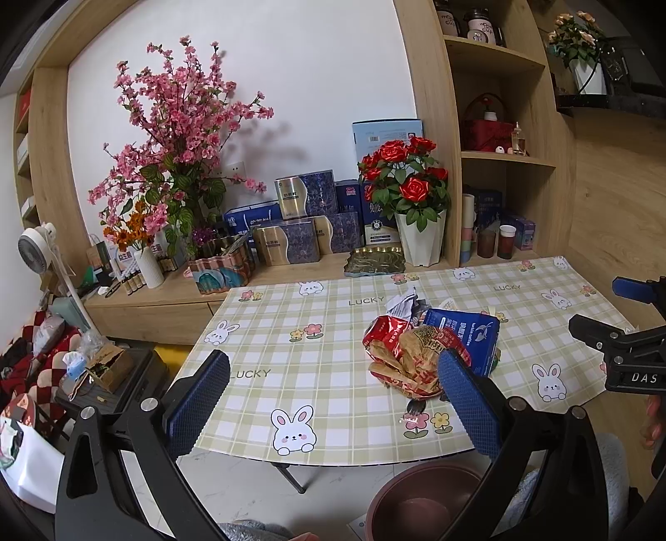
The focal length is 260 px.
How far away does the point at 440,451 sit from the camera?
28.6 centimetres

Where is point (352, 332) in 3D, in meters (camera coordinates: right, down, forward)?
(0.048, 0.125, 0.564)

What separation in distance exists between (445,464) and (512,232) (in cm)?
77.2

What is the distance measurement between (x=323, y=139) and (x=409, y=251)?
58.0 cm

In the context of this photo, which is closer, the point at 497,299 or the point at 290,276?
the point at 497,299

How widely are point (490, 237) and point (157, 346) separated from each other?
1.610 meters

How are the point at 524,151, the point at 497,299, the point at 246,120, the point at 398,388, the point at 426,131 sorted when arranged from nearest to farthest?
the point at 398,388 → the point at 497,299 → the point at 524,151 → the point at 426,131 → the point at 246,120

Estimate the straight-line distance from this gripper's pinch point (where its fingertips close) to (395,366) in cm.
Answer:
29.2

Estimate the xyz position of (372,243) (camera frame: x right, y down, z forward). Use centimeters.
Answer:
(17.2, -13.6, 104.5)

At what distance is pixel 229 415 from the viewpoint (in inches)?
15.42

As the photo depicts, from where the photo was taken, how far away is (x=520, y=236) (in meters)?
0.808

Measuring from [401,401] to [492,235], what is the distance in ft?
2.353

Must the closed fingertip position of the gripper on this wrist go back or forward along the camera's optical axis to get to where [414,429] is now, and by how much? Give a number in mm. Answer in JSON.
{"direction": "forward", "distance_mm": 201}

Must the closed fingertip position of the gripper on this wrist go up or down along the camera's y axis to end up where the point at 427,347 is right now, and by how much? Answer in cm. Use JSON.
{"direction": "down", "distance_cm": 7.5}

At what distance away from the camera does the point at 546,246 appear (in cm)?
71.5

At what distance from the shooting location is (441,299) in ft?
2.013

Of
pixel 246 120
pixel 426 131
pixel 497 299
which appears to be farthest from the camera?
pixel 246 120

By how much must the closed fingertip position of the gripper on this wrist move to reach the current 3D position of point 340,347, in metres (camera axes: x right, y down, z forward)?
(0.020, 0.114, 0.395)

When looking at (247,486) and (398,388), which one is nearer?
(398,388)

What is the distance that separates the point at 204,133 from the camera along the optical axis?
0.724 meters

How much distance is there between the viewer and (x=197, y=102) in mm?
791

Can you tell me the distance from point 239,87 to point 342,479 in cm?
155.3

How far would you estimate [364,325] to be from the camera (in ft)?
1.891

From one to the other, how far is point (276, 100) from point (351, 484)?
144.9cm

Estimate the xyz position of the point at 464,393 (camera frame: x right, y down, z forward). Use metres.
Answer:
(0.052, 0.045, 0.082)

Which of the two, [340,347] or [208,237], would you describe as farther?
[208,237]

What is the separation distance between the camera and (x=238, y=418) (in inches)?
15.21
